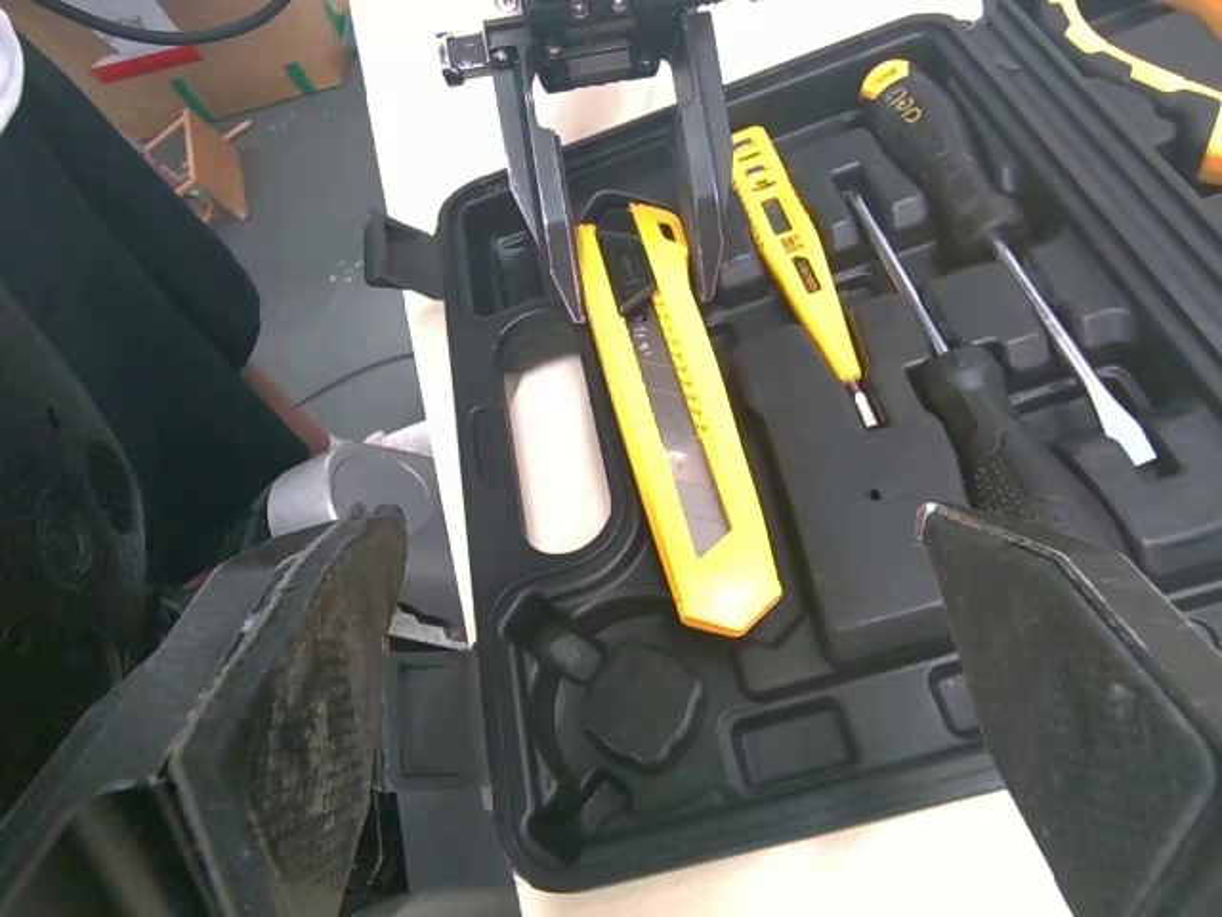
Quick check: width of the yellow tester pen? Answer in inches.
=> 0.6 inches
